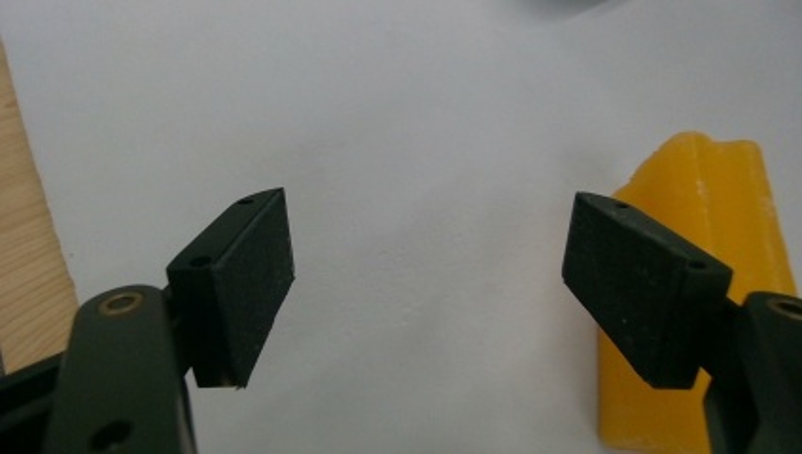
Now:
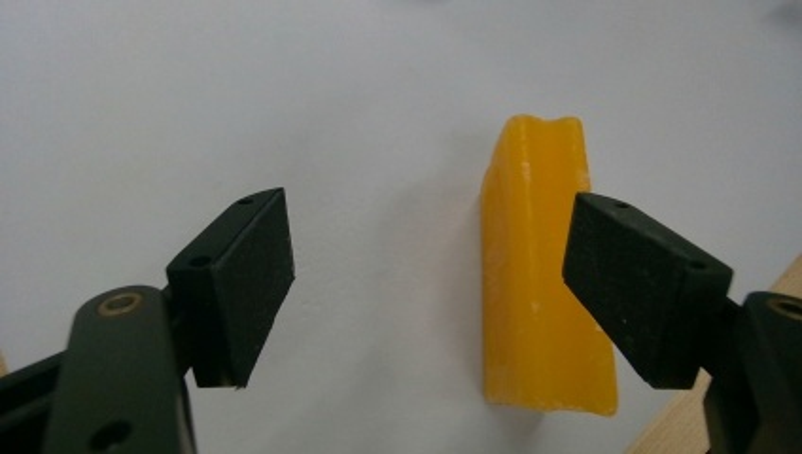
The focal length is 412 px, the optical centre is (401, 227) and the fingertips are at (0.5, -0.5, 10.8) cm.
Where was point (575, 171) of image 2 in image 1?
[757, 197]
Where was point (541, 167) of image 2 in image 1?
[716, 188]
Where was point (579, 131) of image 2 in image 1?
[759, 157]
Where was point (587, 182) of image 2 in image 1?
[772, 211]
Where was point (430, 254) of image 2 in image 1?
[541, 272]
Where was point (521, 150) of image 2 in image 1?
[692, 168]
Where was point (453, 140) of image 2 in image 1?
[569, 160]
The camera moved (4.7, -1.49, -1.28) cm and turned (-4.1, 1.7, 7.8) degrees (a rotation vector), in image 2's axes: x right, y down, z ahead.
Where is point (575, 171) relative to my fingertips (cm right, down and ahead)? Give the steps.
In image 1: (757, 197)
Lens distortion: small
Without the rotation = (757, 197) rotated by (4.1, -1.7, -7.8) degrees = (731, 122)
Disparity in x = 731 − 575 = 156 px
Pixels from centre = 731 − 401 = 330 px
Depth = (focal length × move right − pixels from centre × move ahead) / disparity = (412 × 4.7 − 330 × (-1.28)) / 156 = (1936.4 − (-422.4)) / 156 = 2358.8 / 156 = 15.1 cm
Right of the camera = (x − centre x) × depth / focal length = (575 − 401) × 15.1 / 412 = 6.4 cm
Down from the camera = (y − centre y) × depth / focal length = (171 − 227) × 15.1 / 412 = -2.1 cm
Offset = (right, down, depth) − fingertips = (6.4, -2.1, 15.1) − (0.5, -0.5, 10.8) = (5.9, -1.6, 4.3) cm
Would closing now pinch that exact spot? no
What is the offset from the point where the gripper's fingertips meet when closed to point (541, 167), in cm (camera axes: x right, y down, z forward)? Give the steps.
In image 1: (716, 188)
Lens distortion: small
Without the rotation = (716, 188) rotated by (4.1, -1.7, -7.8) degrees = (691, 118)
Disparity in x = 691 − 541 = 150 px
Pixels from centre = 691 − 401 = 290 px
Depth = (focal length × move right − pixels from centre × move ahead) / disparity = (412 × 4.7 − 290 × (-1.28)) / 150 = (1936.4 − (-371.2)) / 150 = 2307.6 / 150 = 15.4 cm
Right of the camera = (x − centre x) × depth / focal length = (541 − 401) × 15.4 / 412 = 5.2 cm
Down from the camera = (y − centre y) × depth / focal length = (167 − 227) × 15.4 / 412 = -2.2 cm
Offset = (right, down, depth) − fingertips = (5.2, -2.2, 15.4) − (0.5, -0.5, 10.8) = (4.7, -1.7, 4.6) cm
Would closing now pinch that exact spot? no
